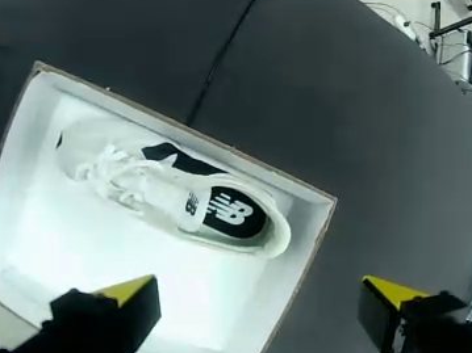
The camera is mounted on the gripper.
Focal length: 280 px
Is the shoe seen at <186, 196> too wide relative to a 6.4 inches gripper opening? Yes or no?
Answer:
No.
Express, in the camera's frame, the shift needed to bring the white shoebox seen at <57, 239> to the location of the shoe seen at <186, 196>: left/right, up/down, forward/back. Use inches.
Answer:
Right 8.2 inches / up 2.6 inches / back 1.3 inches.
